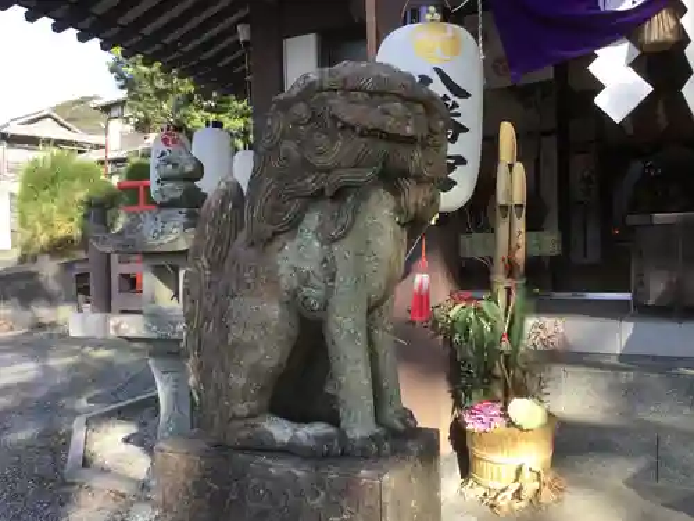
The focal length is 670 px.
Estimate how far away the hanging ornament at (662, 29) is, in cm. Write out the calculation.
Edge pixels: (664, 7), (664, 50)
Real size ≈ 26.4 cm
Size in pixels = 50 − 7 = 43 px
Depth = focal length × real size ÷ size in pixels = 670 × 26.4 ÷ 43 = 411.3 cm
